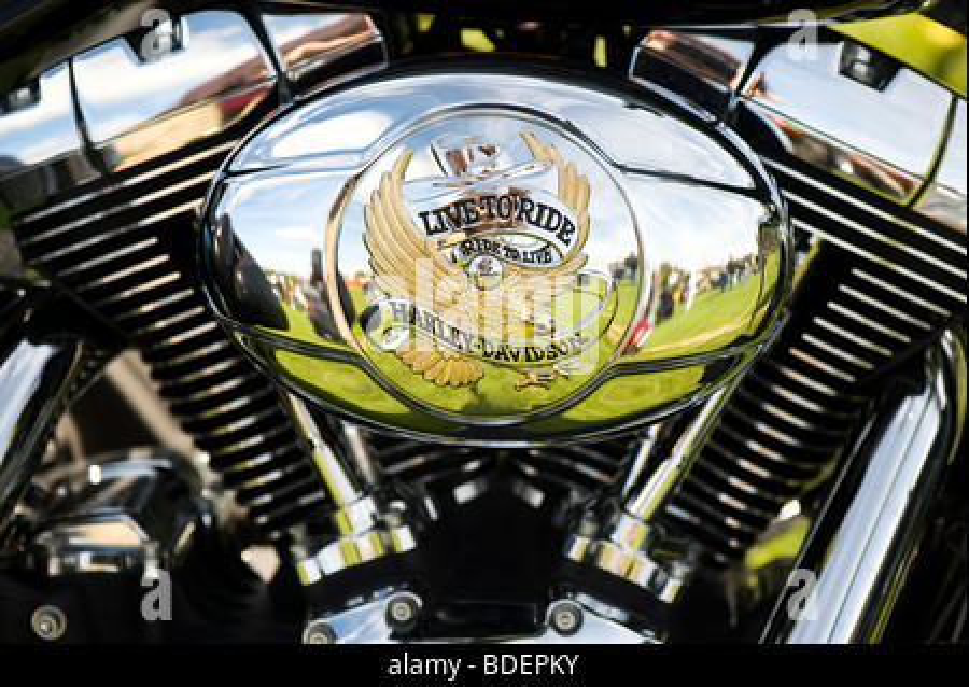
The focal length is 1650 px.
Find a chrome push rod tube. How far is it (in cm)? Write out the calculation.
Location: (642, 509)
Edges: (612, 573), (735, 380)
Apparent size = √((735 - 612)² + (573 - 380)²) = 229 px
Physical size ≈ 10.8 cm
Distance = focal length · physical size / apparent size = 1650 · 10.8 / 229 = 77.8 cm
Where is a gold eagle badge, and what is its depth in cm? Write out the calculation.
Location: (481, 272)
Edges: (403, 362), (573, 164)
Apparent size = √((573 - 403)² + (362 - 164)²) = 261 px
Physical size ≈ 10.2 cm
Distance = focal length · physical size / apparent size = 1650 · 10.2 / 261 = 64.5 cm
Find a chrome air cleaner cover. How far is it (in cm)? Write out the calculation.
Location: (496, 253)
Edges: (203, 244), (789, 261)
Apparent size = √((789 - 203)² + (261 - 244)²) = 586 px
Physical size ≈ 23.1 cm
Distance = focal length · physical size / apparent size = 1650 · 23.1 / 586 = 65.0 cm
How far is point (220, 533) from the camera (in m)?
0.858
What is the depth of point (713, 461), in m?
0.801
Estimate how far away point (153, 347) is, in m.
0.769
